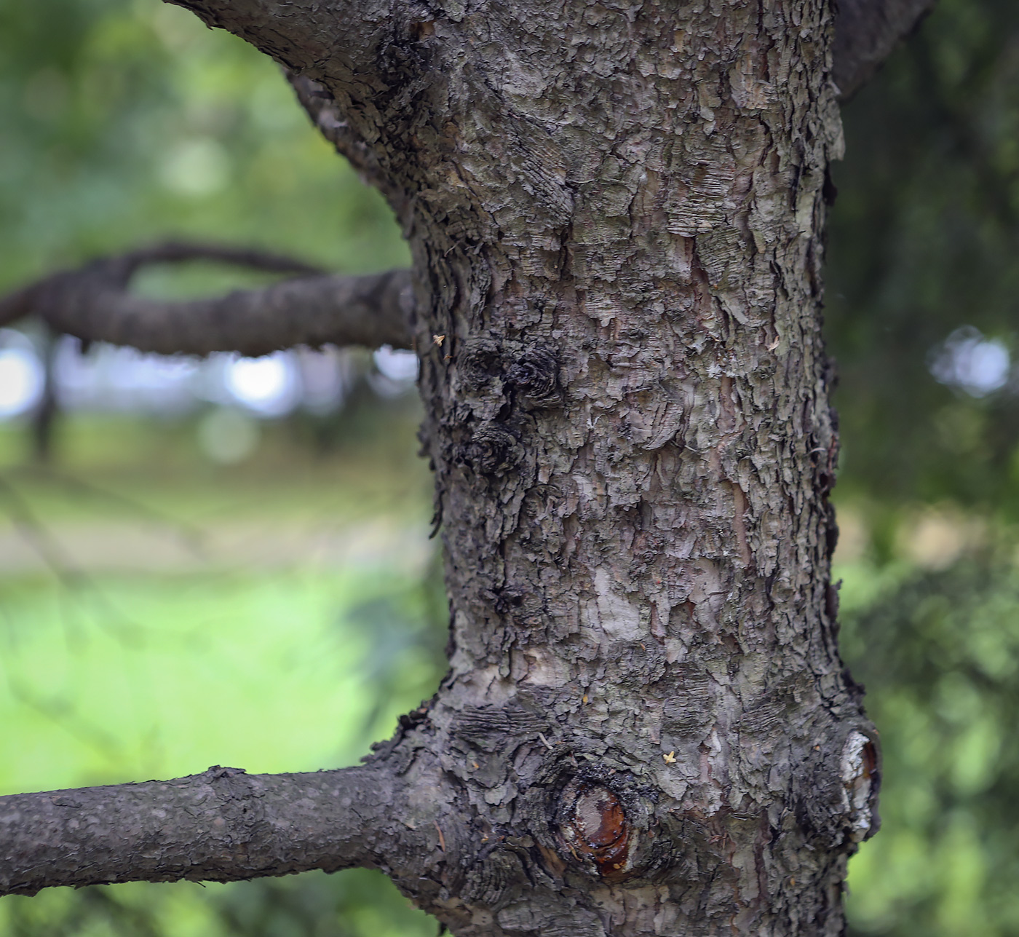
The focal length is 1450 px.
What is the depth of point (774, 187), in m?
0.827
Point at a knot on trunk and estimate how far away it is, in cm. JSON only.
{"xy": [859, 785], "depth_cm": 84.3}
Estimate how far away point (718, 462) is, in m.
0.830
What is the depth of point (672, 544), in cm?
83.1
